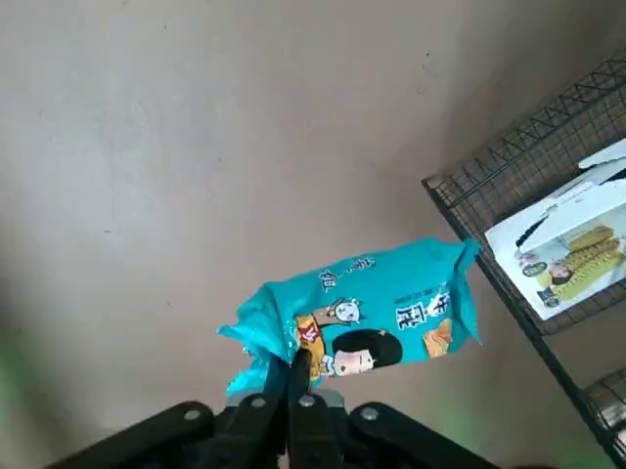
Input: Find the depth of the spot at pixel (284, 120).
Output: Around 33.0 centimeters
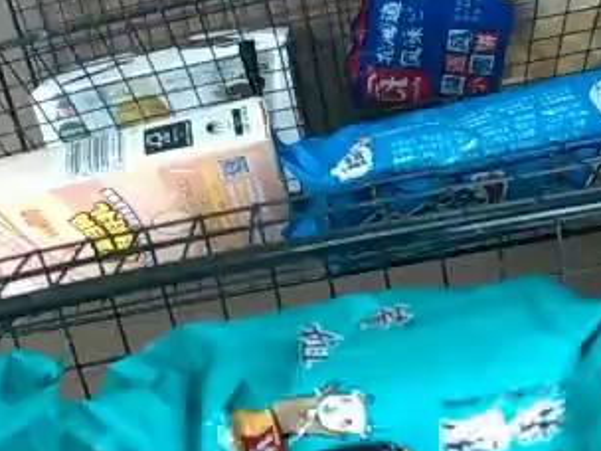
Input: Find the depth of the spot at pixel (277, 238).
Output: Around 36.0 centimeters
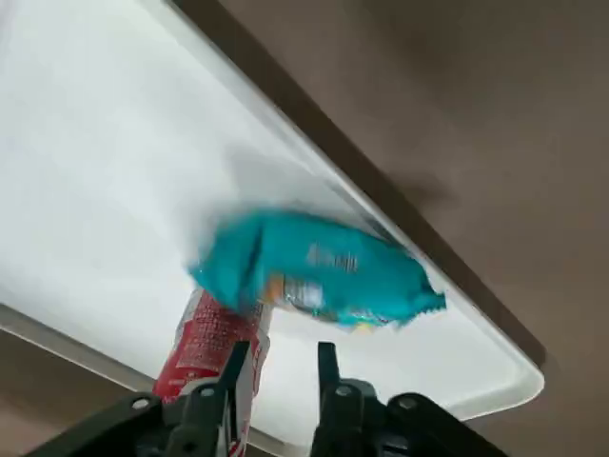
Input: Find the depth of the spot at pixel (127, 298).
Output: Around 24.6 centimeters
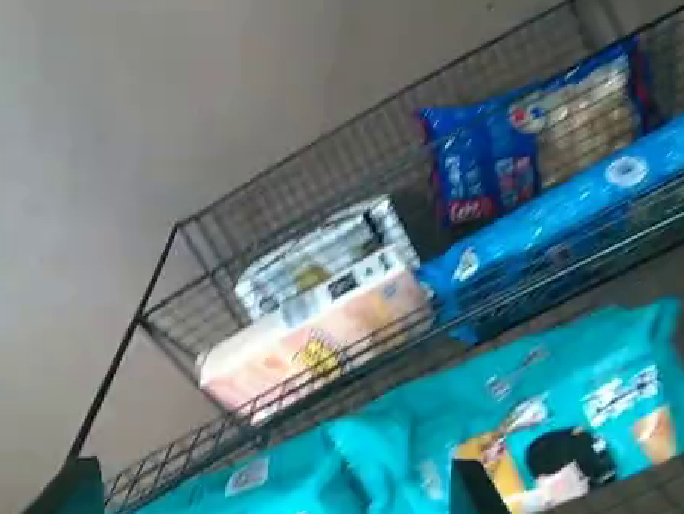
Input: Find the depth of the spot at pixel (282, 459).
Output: Around 21.5 centimeters
